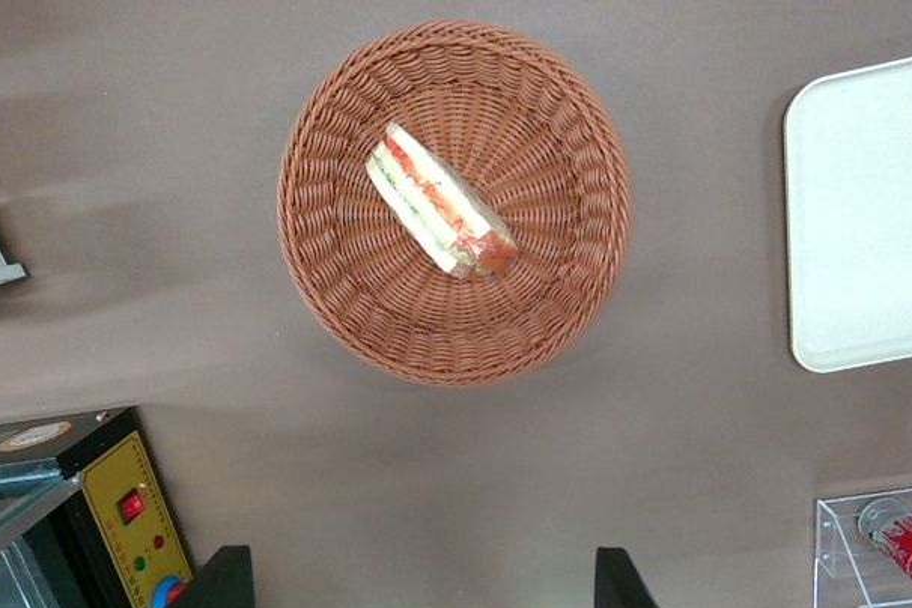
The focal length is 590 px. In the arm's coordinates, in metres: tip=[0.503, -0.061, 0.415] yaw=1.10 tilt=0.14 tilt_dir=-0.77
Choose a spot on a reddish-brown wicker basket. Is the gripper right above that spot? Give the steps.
Reddish-brown wicker basket: at (489, 101)
Spot straight below the gripper: (473, 298)
Gap right in the image ≈ 0.016 m
Gap up in the image ≈ 0.169 m
Image right, in the arm's axes = (cos(yaw), sin(yaw)) = (cos(1.10), sin(1.10)) = (0.454, 0.891)
Image up, in the arm's axes = (-sin(yaw), cos(yaw)) = (-0.891, 0.454)
Move = gap right * image right + gap up * image up = 0.016 * (0.454, 0.891) + 0.169 * (-0.891, 0.454) = (-0.143, 0.091) m
Target = tip + move = (0.503, -0.061) + (-0.143, 0.091) = (0.360, 0.030) m
Length of the move = sqrt((-0.143)^2 + 0.091^2) = 0.169 m
Lined up (within 0.02 m)? 0.169 >= 0.02, so no
